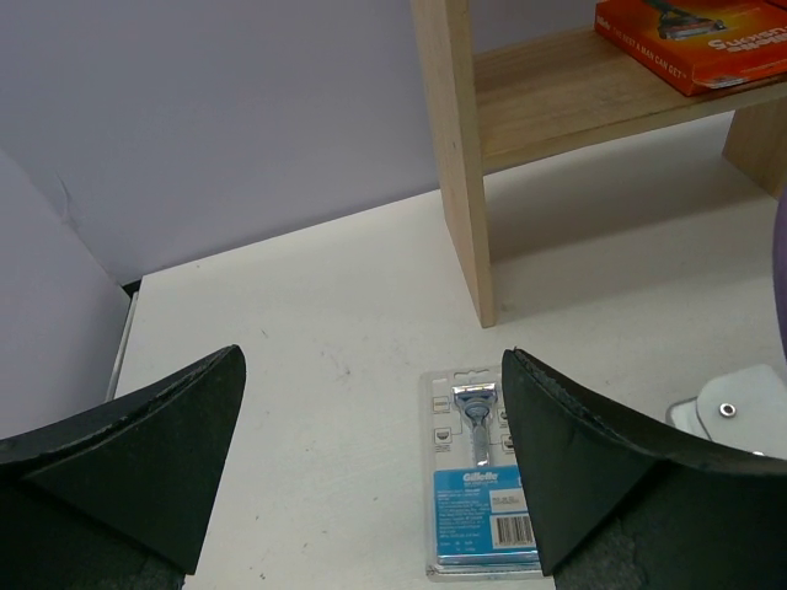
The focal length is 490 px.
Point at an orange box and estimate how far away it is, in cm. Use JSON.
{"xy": [703, 46], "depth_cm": 38.1}
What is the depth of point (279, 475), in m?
0.467
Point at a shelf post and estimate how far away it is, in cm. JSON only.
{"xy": [755, 148], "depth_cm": 58.6}
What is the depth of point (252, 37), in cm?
53.2
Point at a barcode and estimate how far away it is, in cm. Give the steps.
Location: (512, 531)
Edge pixels: (512, 517), (513, 547)
Size in pixels = sqrt((513 - 512)^2 + (547 - 517)^2) = 30 px
Physical size ≈ 2.2 cm
Depth = focal length * physical size / size in pixels = 490 * 2.2 / 30 = 35.9 cm
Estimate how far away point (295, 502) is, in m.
0.446
